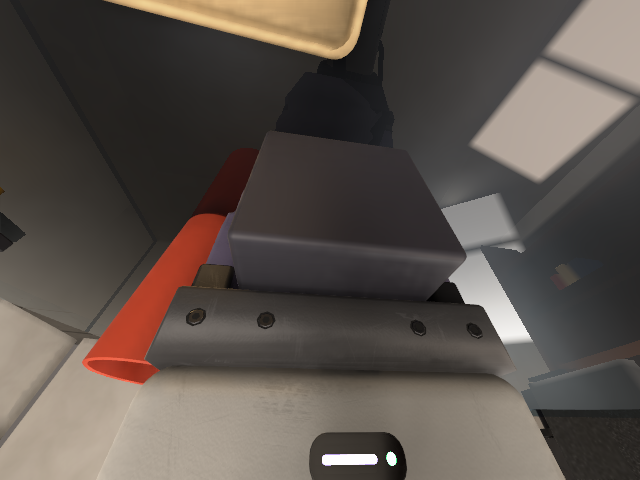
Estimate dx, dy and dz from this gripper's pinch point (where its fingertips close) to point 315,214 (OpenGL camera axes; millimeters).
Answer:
(-4, -4, 70)

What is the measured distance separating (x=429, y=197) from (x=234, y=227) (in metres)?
0.06

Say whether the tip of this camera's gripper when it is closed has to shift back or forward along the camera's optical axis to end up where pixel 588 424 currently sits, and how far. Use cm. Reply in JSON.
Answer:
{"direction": "forward", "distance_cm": 79.4}

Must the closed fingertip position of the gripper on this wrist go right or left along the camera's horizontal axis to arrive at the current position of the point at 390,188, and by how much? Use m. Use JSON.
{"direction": "right", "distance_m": 0.021}

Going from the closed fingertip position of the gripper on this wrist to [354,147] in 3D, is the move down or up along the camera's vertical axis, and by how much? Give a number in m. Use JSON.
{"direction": "up", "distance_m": 0.027}

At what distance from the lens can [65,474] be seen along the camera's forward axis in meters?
2.03

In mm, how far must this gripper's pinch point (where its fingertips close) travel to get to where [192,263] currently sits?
81

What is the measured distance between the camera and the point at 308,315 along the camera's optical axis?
63 millimetres

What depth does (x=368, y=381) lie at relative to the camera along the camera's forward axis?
0.05 m

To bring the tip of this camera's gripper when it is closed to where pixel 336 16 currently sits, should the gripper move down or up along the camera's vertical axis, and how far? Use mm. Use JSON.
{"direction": "up", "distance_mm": 75}

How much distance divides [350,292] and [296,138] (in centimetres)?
6.4

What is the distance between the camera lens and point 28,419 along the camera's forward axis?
223.6 centimetres

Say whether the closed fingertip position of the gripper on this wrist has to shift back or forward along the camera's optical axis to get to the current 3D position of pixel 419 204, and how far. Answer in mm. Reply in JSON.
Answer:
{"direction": "back", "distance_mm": 59}

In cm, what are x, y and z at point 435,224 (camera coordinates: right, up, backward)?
(3.3, 0.4, -6.6)

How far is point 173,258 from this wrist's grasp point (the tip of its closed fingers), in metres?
0.09

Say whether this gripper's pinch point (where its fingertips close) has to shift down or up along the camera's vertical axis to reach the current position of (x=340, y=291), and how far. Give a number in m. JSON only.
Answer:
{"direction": "down", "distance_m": 0.027}

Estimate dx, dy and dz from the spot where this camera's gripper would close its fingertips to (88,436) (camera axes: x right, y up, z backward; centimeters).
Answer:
(-225.6, -192.4, -207.9)

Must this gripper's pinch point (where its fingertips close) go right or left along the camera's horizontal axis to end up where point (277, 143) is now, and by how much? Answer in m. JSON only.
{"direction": "left", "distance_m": 0.019}

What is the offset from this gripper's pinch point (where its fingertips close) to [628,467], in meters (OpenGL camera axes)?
(1.091, -0.817, -0.673)

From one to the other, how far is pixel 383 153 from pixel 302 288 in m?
0.07
